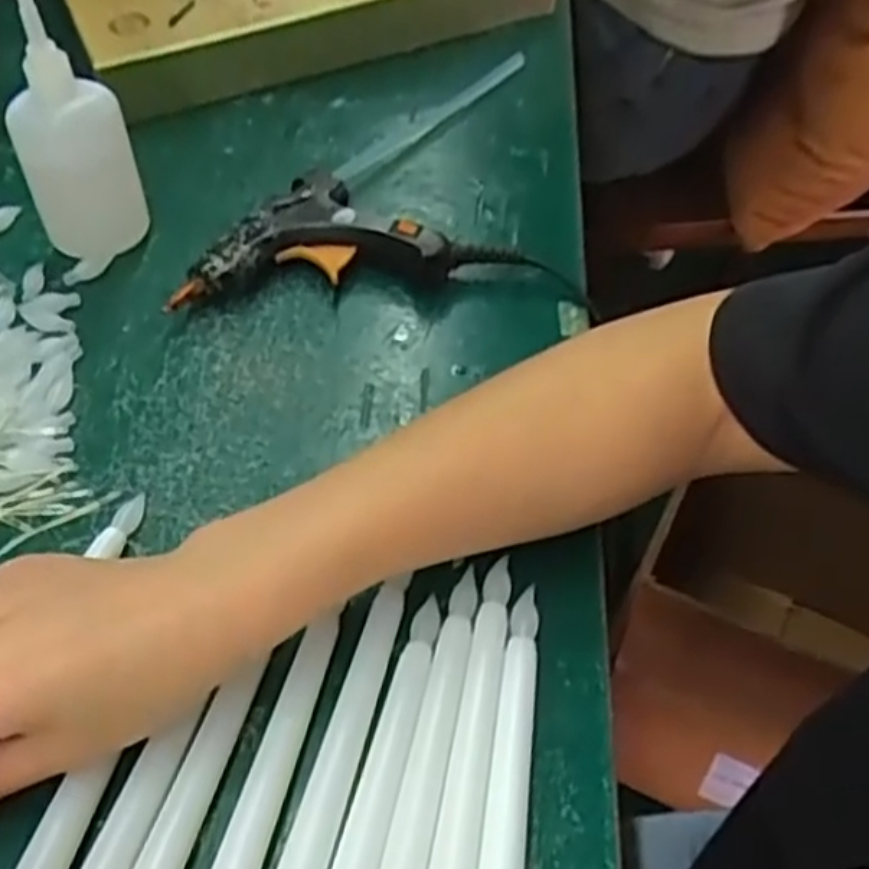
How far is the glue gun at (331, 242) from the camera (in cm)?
51.0
